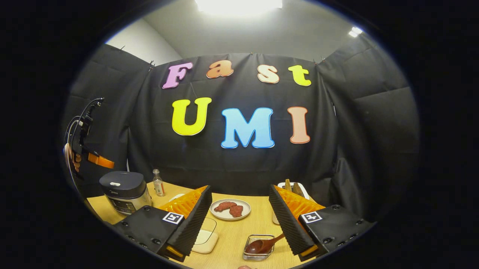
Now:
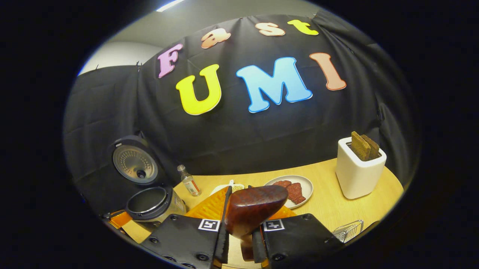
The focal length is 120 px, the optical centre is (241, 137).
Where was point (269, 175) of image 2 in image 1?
[222, 196]
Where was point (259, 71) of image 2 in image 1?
[240, 116]
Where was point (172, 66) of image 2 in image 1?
[176, 83]
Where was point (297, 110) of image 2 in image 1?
[258, 154]
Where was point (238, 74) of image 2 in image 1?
[223, 112]
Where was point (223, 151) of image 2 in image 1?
[191, 169]
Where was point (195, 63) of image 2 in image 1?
[195, 89]
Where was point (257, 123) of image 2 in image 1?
[224, 156]
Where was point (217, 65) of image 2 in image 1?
[210, 99]
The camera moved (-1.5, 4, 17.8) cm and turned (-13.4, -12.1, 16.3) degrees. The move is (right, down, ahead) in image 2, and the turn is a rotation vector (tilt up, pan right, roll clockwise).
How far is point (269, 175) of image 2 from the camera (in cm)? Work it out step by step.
Same point in image 1: (222, 196)
Lens distortion: too large to triangulate
Depth ≈ 58.4 cm
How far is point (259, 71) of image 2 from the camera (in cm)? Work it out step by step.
Same point in image 1: (240, 116)
Lens distortion: too large to triangulate
Depth ≈ 55.7 cm
